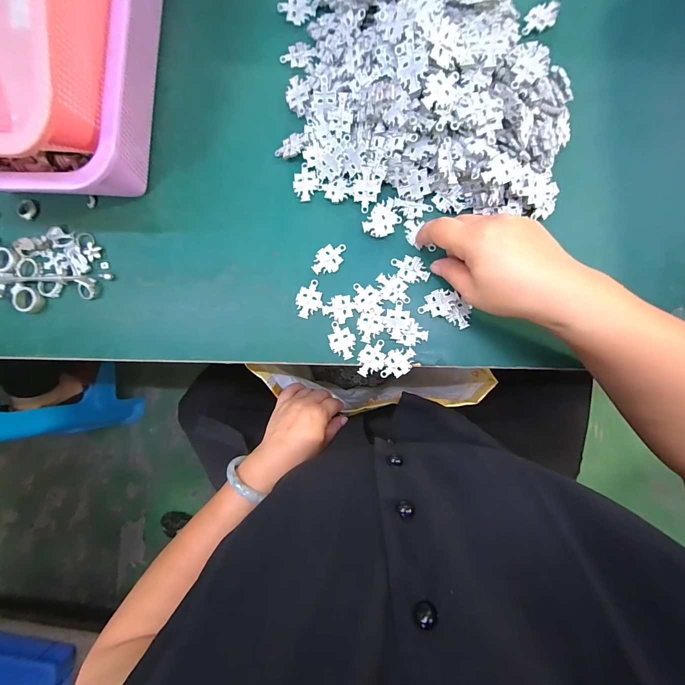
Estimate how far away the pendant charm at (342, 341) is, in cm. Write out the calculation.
Endpoints: (345, 326), (345, 360)
Actual size ≈ 3.3 cm
Size in the image = 360 - 326 = 34 px
Focal length ≈ 300 px
Distance from the camera = focal length × actual size / size in the image = 300 × 3.3 / 34 = 29.1 cm
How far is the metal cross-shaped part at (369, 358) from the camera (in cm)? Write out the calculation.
Endpoints: (366, 343), (366, 375)
Actual size ≈ 3.1 cm
Size in the image = 375 - 343 = 32 px
Distance from the camera = focal length × actual size / size in the image = 300 × 3.1 / 32 = 29.1 cm
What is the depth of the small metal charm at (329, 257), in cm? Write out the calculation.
Endpoints: (344, 244), (316, 274)
Actual size ≈ 4.0 cm
Size in the image = √((344 - 316)² + (274 - 244)²) = 41 px
Distance from the camera = focal length × actual size / size in the image = 300 × 4.0 / 41 = 29.3 cm
